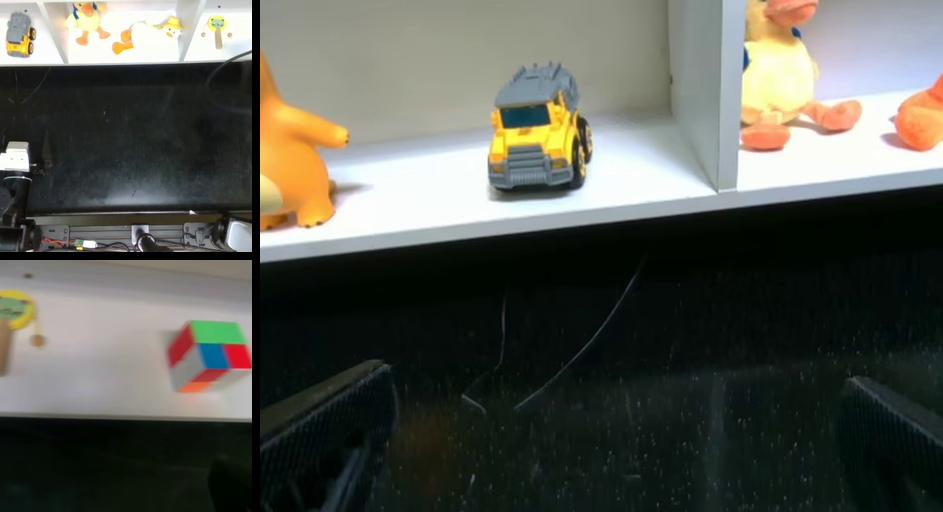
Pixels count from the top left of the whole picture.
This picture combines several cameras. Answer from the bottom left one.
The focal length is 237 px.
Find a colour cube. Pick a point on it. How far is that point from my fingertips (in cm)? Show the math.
Where the fingertips would meet: at (97, 457), depth ≈ 9.9 cm
Colour cube: at (211, 355), depth ≈ 19.2 cm
Forward = object depth − fingertip depth = 19.2 − 9.9 = 9.3 cm
Right of the fingertips ≈ 9.3 cm
Down from the fingertips ≈ -5.4 cm
Total distance = √(forward² + right² + down²) = √(9.3² + 9.3² + (-5.4)²) = 14.2 cm
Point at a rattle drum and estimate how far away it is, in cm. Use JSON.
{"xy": [4, 324], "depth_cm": 22.5}
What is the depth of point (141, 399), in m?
0.221
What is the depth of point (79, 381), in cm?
21.9
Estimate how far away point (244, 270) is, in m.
0.302
